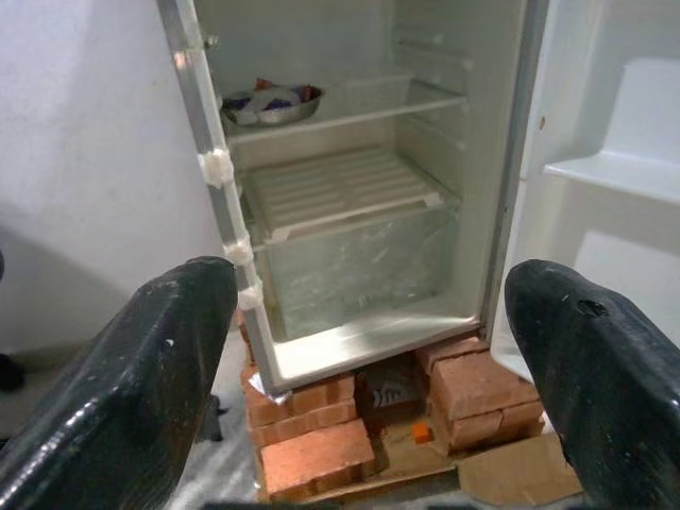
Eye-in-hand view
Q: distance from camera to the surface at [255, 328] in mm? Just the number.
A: 664
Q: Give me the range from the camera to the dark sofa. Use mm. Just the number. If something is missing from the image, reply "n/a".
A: n/a
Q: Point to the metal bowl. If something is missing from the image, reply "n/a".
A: [271, 103]
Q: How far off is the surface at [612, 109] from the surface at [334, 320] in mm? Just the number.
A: 548
